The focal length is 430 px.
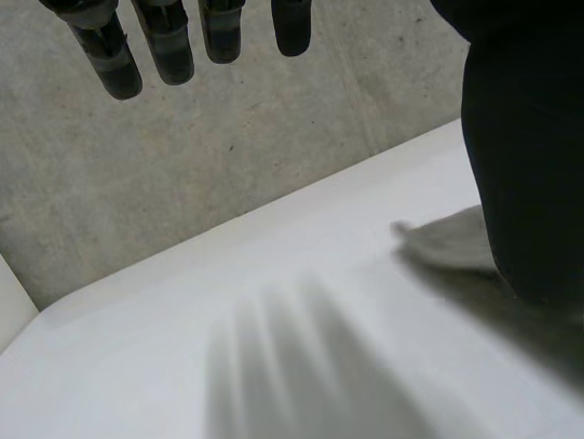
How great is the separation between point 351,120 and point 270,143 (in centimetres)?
13.3

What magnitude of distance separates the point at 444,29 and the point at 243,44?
317mm

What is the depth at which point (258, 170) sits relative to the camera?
2.148 ft

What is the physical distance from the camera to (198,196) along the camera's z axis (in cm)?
64.9

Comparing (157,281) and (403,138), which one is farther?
(403,138)

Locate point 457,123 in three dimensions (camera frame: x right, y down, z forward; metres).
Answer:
(0.266, -0.154, 0.670)

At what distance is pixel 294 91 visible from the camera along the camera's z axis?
63.7 cm

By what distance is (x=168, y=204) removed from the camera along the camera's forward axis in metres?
0.64

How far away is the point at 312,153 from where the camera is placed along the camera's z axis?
663 mm

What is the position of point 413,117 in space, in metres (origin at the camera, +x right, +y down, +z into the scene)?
(0.198, -0.166, 0.678)

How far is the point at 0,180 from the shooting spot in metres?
0.60

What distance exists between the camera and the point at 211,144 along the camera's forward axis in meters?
0.63

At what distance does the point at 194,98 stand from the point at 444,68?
1.294 feet

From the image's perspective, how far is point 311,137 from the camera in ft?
2.16

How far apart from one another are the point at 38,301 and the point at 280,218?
1.250 feet

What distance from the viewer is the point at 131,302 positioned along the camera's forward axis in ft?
1.74

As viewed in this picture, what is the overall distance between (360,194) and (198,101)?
0.887 feet

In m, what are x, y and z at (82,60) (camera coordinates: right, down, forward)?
(-0.284, -0.216, 0.579)

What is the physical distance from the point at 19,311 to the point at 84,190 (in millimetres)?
188
